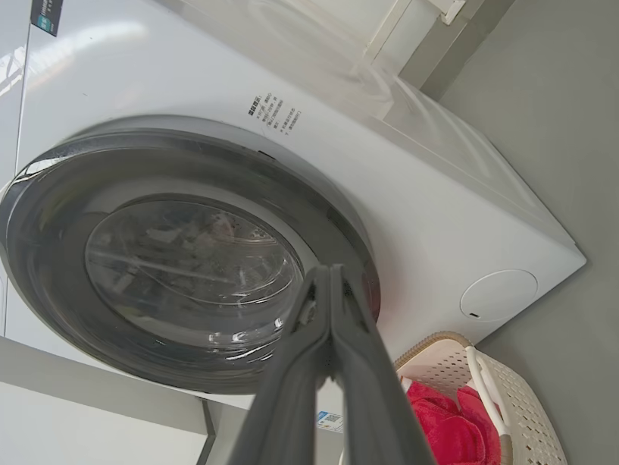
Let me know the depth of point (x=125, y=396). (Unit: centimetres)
approx. 161.1 cm

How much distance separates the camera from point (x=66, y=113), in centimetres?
approx. 33.7 cm

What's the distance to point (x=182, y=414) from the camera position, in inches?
approx. 65.2 in

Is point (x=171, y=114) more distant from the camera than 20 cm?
yes

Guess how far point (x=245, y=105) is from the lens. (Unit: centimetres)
approx. 34.6 cm

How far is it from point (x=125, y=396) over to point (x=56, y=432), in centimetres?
approx. 26.3 cm

